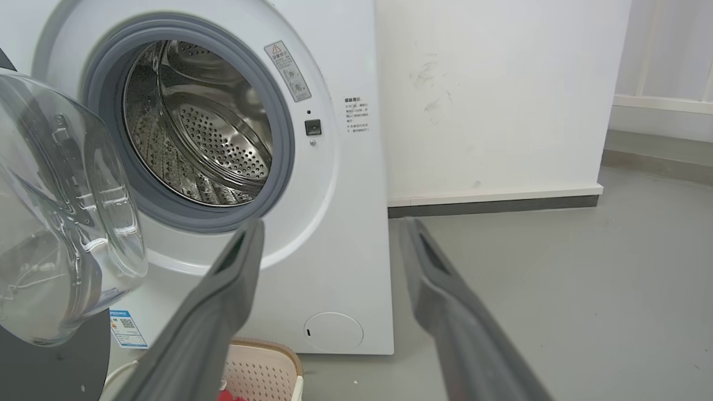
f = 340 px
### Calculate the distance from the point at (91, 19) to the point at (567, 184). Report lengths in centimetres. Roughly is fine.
124 cm

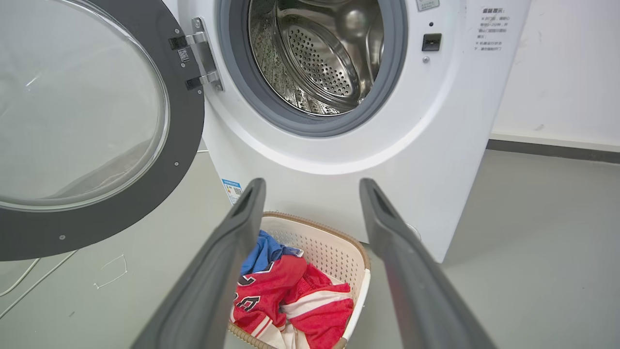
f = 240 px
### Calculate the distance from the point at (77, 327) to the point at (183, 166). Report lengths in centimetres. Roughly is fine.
49 cm

